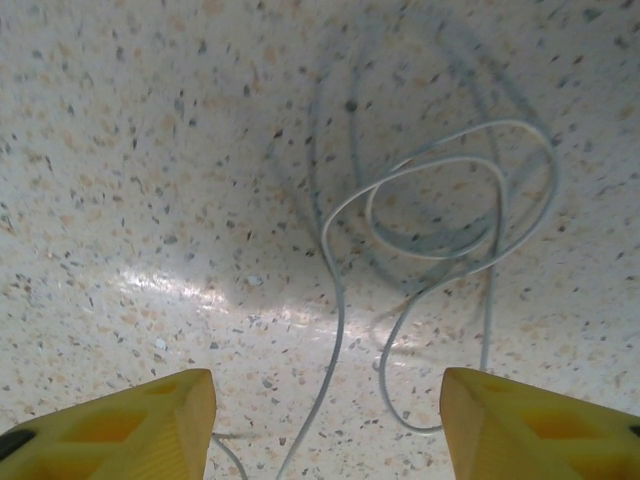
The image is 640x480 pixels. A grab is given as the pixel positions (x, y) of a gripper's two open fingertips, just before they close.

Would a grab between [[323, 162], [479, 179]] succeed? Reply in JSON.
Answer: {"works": false, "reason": "slips"}

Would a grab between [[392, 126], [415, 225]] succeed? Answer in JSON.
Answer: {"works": true}

